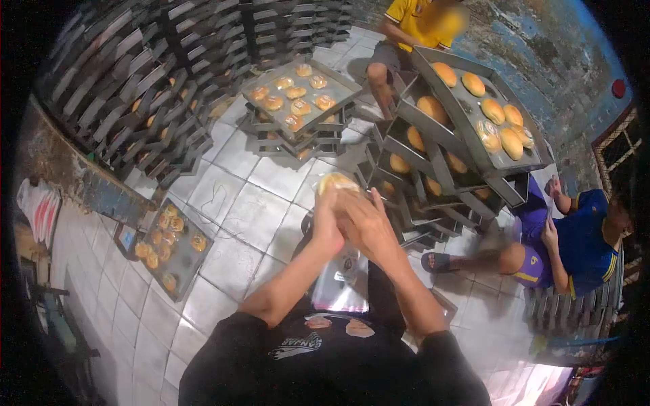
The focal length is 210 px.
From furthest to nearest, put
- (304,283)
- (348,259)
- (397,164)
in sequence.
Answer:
(397,164) > (348,259) > (304,283)

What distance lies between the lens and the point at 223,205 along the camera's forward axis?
1.052 metres

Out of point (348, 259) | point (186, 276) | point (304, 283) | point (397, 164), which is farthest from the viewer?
point (186, 276)

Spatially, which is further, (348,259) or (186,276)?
(186,276)

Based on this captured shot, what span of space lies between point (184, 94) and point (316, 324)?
118.6 cm

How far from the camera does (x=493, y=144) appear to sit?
37.3 centimetres

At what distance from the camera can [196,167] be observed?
1.087 metres

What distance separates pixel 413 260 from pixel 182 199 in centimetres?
138.2

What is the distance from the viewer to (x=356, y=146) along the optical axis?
1247mm

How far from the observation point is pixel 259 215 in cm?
105.1

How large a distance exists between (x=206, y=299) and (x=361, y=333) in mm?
920

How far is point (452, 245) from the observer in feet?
3.360

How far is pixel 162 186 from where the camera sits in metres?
1.004

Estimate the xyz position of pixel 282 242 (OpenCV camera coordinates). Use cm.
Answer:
(-24.7, 21.5, 102.0)

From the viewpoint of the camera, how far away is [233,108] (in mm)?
1283

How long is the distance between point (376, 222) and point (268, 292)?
243 millimetres

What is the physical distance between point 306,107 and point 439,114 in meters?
0.634

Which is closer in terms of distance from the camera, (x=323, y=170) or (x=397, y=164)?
(x=397, y=164)

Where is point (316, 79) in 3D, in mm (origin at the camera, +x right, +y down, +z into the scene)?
(-81, -639, 968)

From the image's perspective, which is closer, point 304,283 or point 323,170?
point 304,283

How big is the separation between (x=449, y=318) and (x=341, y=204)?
2.920 ft

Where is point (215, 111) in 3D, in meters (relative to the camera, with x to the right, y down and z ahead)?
(-0.830, -0.630, 1.220)

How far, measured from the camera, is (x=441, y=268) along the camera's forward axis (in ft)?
3.327
